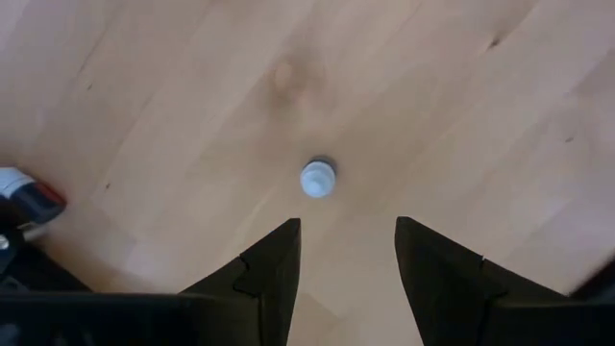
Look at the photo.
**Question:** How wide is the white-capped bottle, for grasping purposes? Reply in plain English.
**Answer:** About 2.1 cm across.

